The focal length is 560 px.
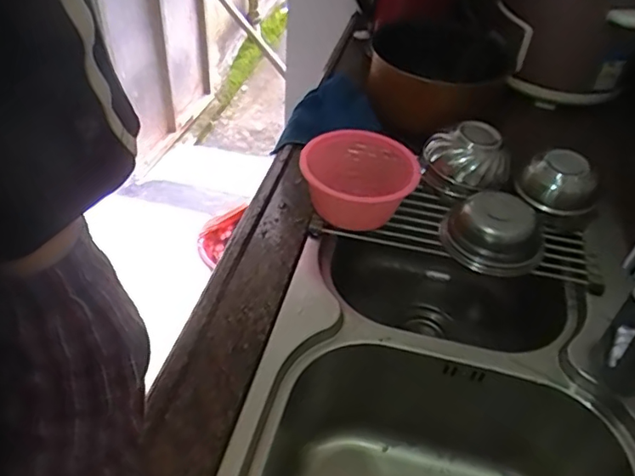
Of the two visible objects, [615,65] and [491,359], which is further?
[615,65]

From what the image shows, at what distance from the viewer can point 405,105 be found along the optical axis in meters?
0.846

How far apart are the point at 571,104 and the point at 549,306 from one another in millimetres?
348

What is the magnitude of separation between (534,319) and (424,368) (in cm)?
27.8

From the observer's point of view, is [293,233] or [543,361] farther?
[293,233]

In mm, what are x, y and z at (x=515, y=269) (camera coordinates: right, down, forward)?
(237, 38, 673)

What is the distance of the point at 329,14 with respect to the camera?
1.075 meters

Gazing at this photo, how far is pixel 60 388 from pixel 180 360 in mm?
243

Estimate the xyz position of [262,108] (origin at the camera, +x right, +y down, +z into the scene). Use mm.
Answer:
(-236, -553, 2403)

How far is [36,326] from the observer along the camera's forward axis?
0.304 meters

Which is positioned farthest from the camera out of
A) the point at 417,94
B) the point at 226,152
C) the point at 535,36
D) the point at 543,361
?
the point at 226,152

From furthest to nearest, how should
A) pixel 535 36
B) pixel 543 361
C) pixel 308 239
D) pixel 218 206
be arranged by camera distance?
pixel 218 206, pixel 535 36, pixel 308 239, pixel 543 361

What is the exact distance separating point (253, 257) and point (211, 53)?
1.779 meters

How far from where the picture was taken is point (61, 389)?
339 millimetres

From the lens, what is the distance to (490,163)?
2.497 feet

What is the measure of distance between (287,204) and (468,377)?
0.322 meters

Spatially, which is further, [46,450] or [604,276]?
[604,276]

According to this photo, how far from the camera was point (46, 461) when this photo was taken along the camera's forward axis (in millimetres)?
336

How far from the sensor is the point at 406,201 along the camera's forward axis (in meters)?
0.776

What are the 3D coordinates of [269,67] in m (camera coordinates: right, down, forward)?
(-0.214, -0.767, 2.533)

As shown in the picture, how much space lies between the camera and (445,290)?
93.9 cm

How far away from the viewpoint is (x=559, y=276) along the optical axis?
691 mm

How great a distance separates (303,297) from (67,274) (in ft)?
1.227
